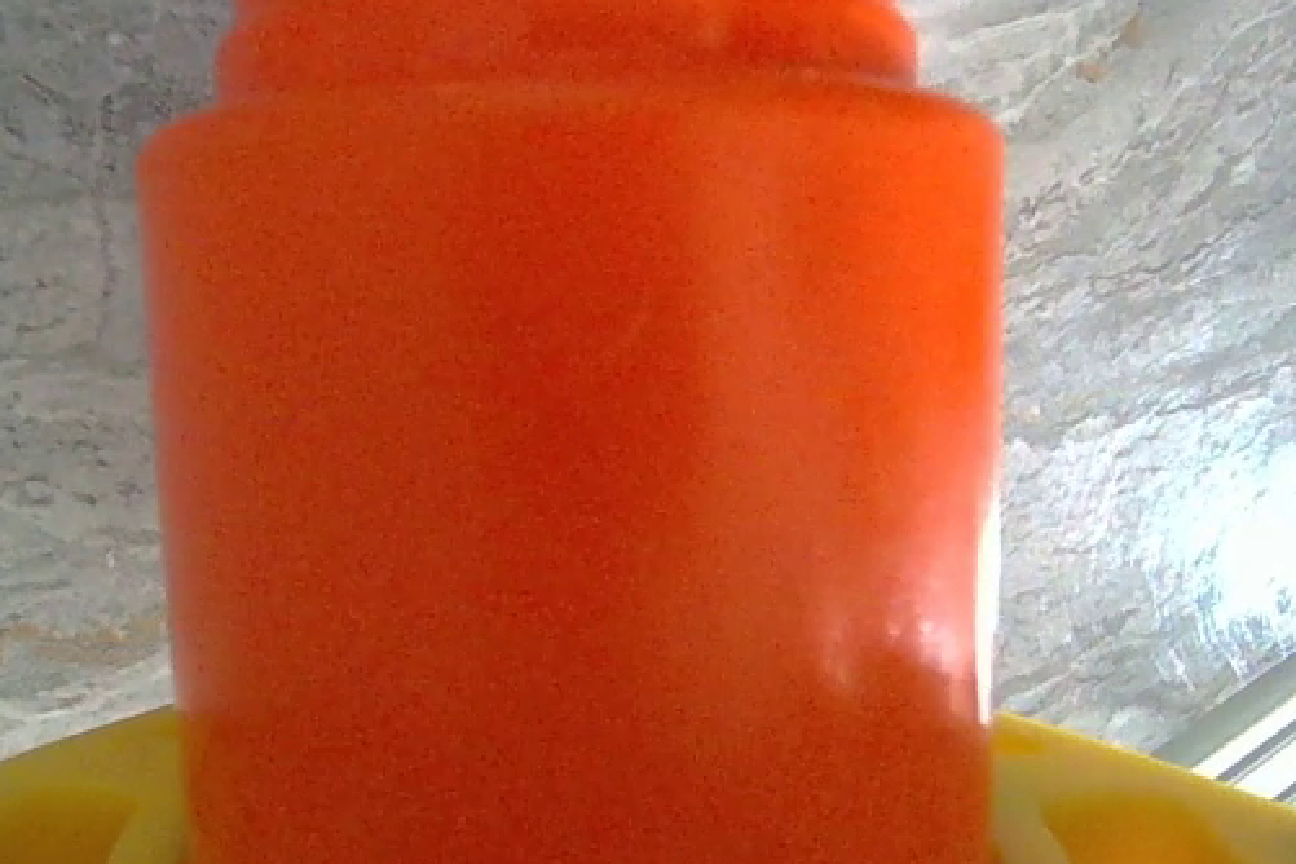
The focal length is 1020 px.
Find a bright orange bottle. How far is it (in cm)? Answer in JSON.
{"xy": [572, 239], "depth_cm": 5.1}
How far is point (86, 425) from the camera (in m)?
0.11
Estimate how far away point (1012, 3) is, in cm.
13.1
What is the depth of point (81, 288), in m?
0.10
